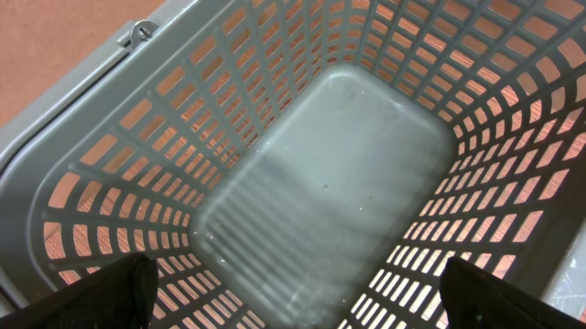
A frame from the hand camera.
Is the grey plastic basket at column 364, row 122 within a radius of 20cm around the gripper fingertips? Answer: No.
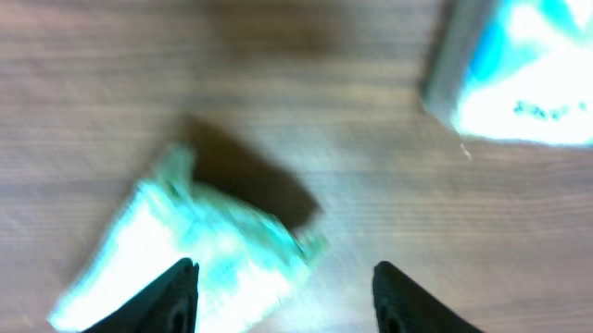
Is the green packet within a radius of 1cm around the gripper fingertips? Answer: No.
